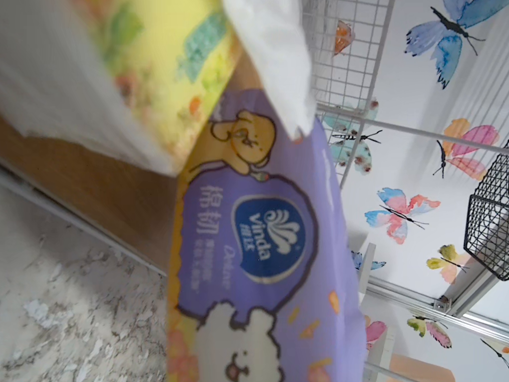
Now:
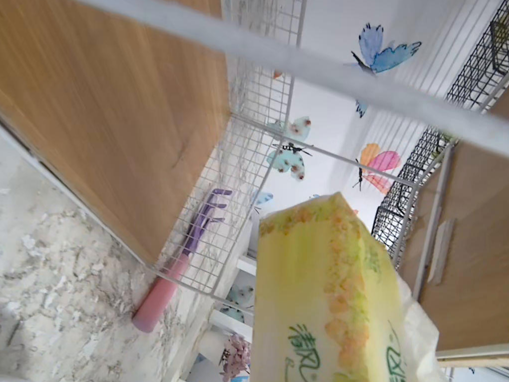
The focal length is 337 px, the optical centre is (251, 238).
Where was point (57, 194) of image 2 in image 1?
[74, 233]
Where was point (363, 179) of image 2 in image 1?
[447, 163]
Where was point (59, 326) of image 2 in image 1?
out of view
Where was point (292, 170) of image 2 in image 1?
[357, 163]
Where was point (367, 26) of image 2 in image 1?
out of view
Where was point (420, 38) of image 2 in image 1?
out of view
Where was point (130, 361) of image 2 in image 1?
out of view
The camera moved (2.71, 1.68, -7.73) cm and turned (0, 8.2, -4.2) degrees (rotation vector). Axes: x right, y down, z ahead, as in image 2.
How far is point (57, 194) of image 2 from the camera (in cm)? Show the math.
Same point in image 1: (74, 233)
Lens distortion: small
Corrected for the turn = (74, 233) rotated by (0, -8.2, 4.2) degrees = (8, 217)
Shift in x = 8 - 57 = -49 px
Pixels from centre = 8 - 251 = -243 px
Depth = (focal length × move right - pixels from centre × move ahead) / shift = (337 × 2.71 - (-243) × (-7.73)) / (-49) = (913.27 - 1878.39) / (-49) = -965.12 / (-49) = 19.7 cm
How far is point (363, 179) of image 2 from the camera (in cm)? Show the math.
Same point in image 1: (447, 163)
Lens distortion: small, but non-square pixels can throw off triangulation
Estimated depth ≈ 70.4 cm
